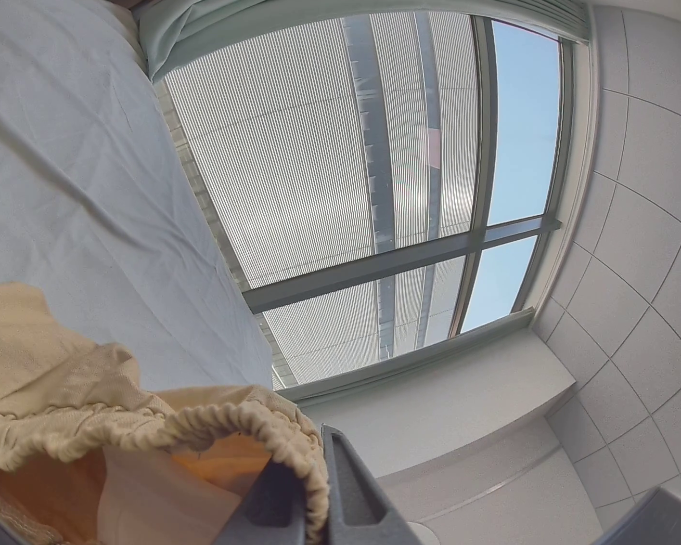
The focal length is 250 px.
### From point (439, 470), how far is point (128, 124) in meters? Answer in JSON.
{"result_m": 3.13}

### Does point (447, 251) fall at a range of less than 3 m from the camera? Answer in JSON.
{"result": true}

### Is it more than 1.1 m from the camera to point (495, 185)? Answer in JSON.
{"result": true}

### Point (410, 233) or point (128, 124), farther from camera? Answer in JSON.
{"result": "point (410, 233)"}

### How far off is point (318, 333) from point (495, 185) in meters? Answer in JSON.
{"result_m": 1.62}

